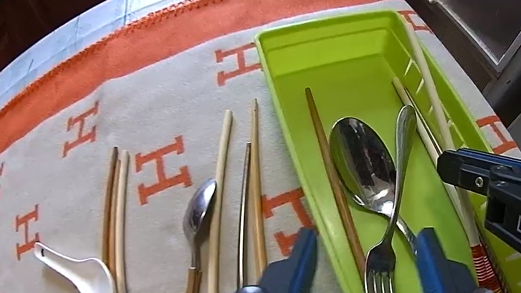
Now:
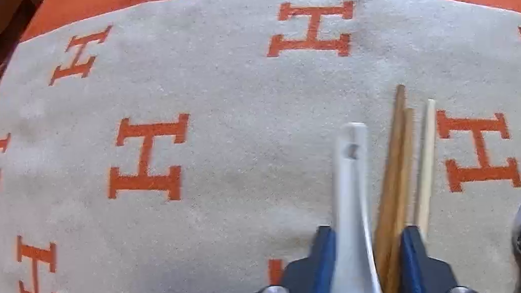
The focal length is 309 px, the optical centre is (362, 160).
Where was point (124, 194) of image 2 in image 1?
[22, 255]
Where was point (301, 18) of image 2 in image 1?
[76, 125]
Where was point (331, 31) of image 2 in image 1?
[88, 127]
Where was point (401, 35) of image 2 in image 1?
[121, 110]
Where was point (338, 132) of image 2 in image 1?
[89, 190]
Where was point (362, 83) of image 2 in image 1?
[99, 155]
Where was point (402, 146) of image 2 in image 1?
[114, 187]
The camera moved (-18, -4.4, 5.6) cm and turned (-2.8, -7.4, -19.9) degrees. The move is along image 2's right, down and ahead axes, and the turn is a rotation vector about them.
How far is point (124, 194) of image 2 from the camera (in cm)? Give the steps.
Match in image 1: (22, 255)
Lens distortion: too large to triangulate
Estimated depth ~ 11.9 cm
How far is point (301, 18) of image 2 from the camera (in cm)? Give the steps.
Match in image 1: (76, 125)
Lens distortion: too large to triangulate
Estimated depth ~ 17.0 cm
